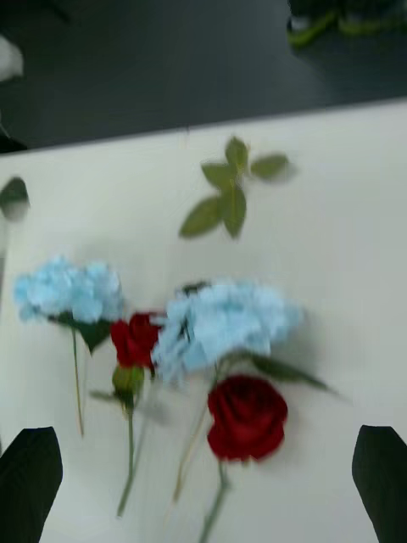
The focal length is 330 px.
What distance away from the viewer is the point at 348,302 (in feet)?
1.117

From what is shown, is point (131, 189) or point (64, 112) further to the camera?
point (64, 112)

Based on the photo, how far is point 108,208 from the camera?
52.0 cm

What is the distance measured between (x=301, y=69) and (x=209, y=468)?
1.187m

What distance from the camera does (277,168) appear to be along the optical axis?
36.9 cm

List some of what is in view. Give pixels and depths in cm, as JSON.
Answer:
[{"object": "flowers", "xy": [230, 191], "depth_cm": 40.5}, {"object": "red flower", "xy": [248, 417], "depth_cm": 33.0}]

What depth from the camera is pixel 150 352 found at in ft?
1.265

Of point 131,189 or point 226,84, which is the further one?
point 226,84

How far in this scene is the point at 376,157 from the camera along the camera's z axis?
1.087ft

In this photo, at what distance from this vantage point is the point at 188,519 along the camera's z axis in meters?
0.427

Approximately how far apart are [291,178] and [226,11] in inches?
48.46

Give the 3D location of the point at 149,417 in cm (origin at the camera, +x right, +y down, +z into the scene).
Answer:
(-6.9, 20.2, 46.5)

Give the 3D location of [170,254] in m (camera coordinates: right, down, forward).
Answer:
(-0.038, -0.025, 0.456)

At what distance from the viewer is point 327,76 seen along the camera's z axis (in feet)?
3.436

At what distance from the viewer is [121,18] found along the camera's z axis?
151.9 centimetres

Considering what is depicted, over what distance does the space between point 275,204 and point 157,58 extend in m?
1.343

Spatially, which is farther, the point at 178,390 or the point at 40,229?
the point at 40,229

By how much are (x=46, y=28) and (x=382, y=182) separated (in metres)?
2.186
